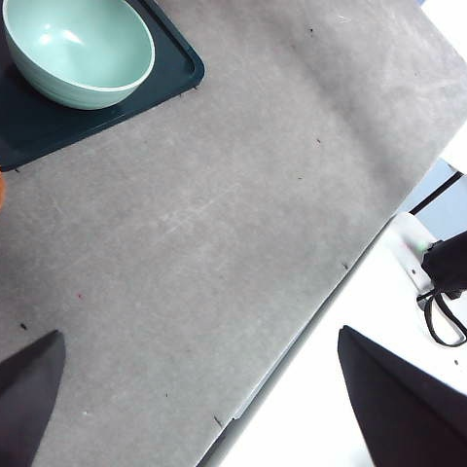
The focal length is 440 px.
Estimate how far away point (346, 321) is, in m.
0.439
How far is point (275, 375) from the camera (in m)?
0.383
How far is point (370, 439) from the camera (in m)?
0.104
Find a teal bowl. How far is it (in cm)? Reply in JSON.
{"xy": [84, 53], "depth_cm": 41.4}
